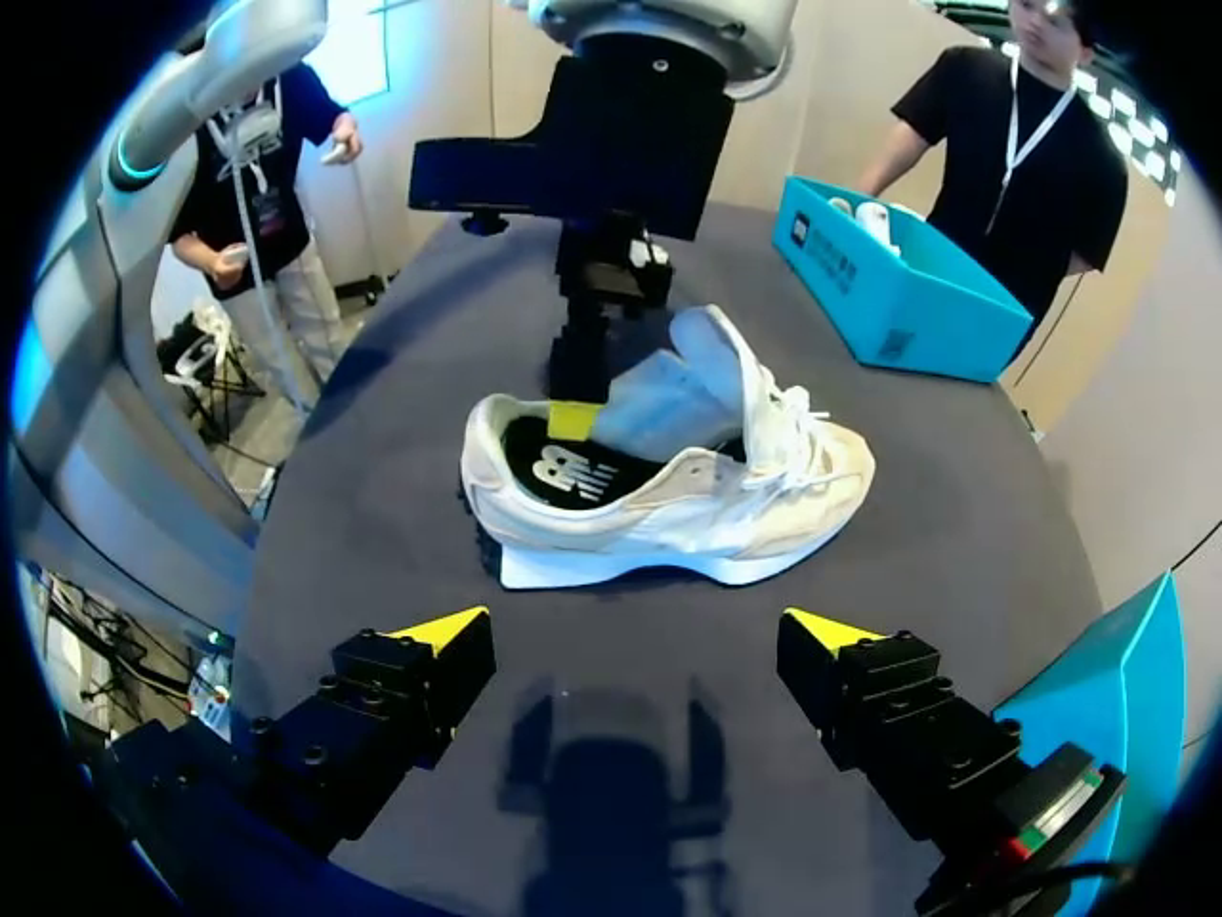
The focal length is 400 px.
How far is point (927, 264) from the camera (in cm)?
53.7
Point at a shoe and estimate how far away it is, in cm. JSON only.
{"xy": [711, 472], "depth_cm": 19.6}
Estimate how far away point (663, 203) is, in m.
0.119
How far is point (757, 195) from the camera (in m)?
1.397
